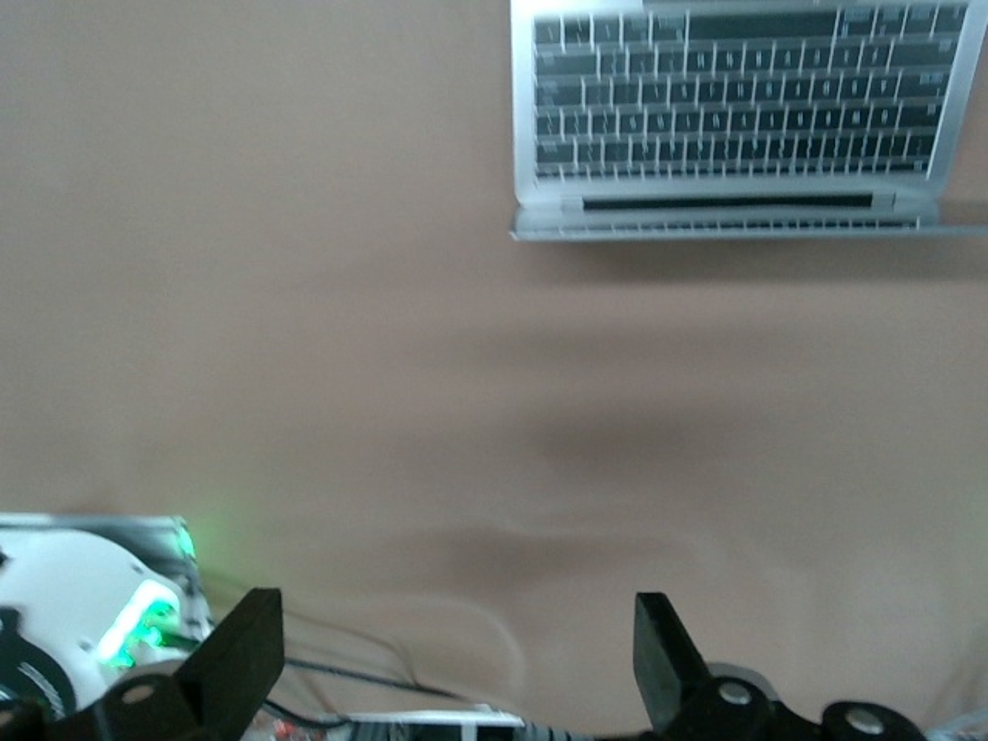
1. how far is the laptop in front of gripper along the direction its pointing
25.9 centimeters from the fingertips.
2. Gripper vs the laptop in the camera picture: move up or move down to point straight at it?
Up in the wrist-cam view.
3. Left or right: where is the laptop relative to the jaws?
Right, I think.
